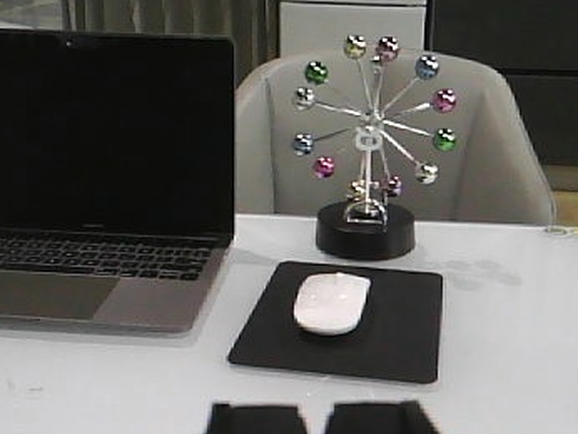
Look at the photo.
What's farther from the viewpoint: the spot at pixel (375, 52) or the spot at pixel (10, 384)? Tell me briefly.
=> The spot at pixel (375, 52).
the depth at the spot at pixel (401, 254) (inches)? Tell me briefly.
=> Looks like 33.5 inches.
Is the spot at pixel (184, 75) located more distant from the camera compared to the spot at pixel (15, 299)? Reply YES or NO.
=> YES
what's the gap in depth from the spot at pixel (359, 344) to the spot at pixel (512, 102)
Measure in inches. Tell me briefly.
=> It's 15.7 inches deeper.
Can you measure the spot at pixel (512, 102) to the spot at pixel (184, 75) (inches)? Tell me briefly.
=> Approximately 17.8 inches.
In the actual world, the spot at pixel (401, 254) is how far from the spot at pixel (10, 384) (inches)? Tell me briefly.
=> I get 16.2 inches.
